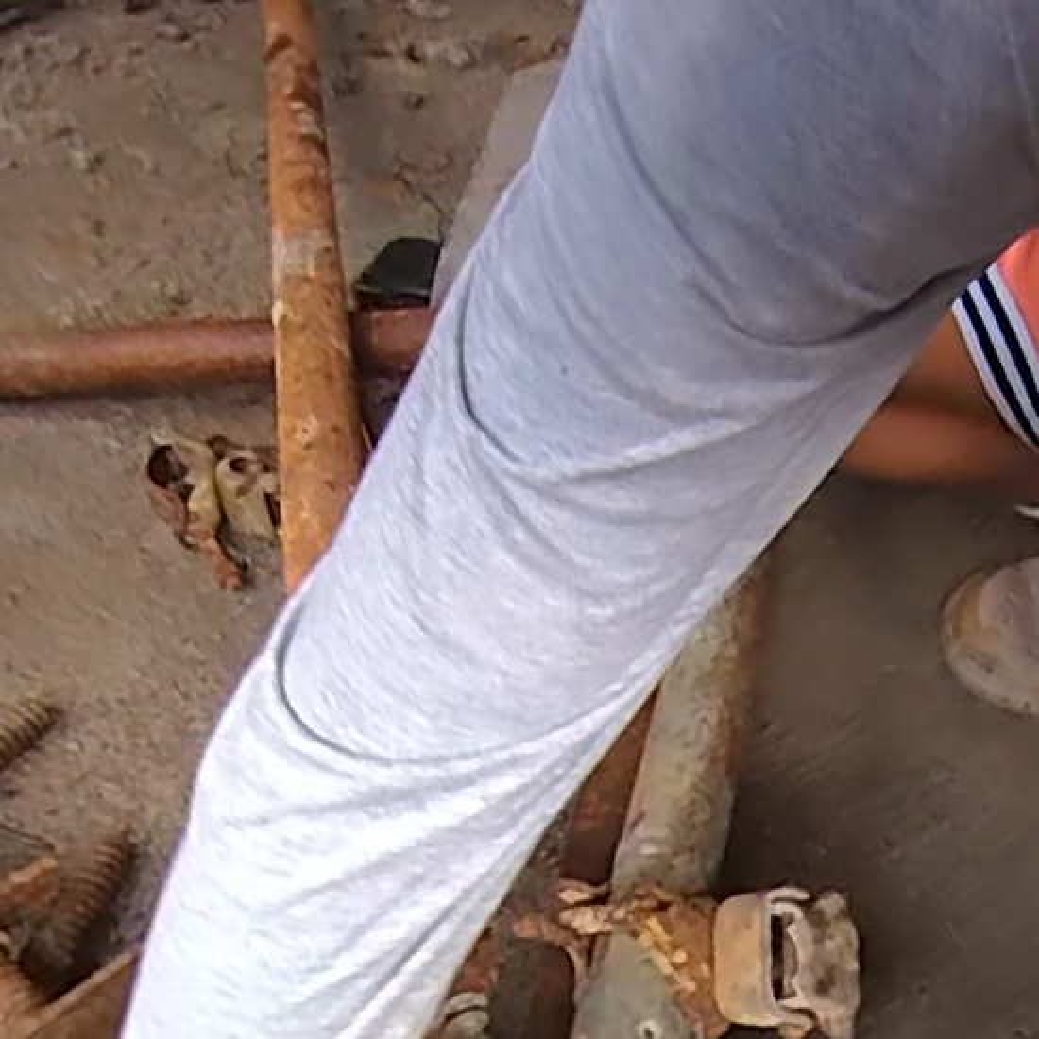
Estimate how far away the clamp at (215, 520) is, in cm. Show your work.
Endpoints: (220, 435), (221, 588)
Physical span ~ 10.9 cm
Apparent span = sqrt((221 - 220)**2 + (588 - 435)**2) = 153 px
Focal length ~ 1070 px
Distance from the camera = focal length * physical span / apparent span = 1070 * 10.9 / 153 = 76.2 cm
